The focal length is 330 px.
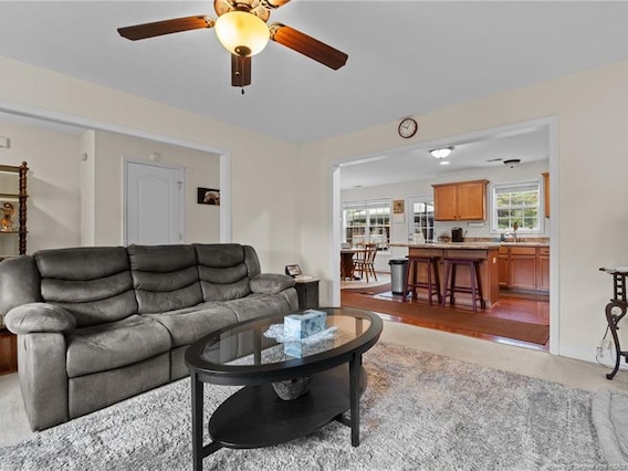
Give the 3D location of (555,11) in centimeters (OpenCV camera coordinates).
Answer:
(155, -143, 212)

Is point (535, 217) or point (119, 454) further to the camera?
point (535, 217)

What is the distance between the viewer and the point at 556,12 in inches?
83.9

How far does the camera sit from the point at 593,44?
2488 mm

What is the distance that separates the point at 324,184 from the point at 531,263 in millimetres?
4187

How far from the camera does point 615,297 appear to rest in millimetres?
2498

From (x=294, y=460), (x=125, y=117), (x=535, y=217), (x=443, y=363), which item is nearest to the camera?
(x=294, y=460)

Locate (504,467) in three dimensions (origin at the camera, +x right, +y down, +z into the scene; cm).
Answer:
(86, 105, 150)

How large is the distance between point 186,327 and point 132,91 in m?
2.43

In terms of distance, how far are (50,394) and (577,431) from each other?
288cm

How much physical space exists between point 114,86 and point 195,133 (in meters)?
0.92

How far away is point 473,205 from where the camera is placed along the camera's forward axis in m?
6.91

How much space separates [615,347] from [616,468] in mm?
1534

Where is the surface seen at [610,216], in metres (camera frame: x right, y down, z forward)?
(2.46, -0.16, 2.75)

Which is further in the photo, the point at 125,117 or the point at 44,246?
the point at 44,246

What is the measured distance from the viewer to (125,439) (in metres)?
1.70

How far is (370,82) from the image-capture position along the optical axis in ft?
10.1

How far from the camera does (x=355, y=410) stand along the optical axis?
1620 mm

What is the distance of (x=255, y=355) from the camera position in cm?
172

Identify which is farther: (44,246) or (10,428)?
(44,246)

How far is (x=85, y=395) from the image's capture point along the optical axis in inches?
76.2

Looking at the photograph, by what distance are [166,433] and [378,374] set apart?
1.48 meters

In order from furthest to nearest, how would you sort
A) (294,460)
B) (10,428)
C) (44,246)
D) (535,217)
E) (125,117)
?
(535,217) → (44,246) → (125,117) → (10,428) → (294,460)
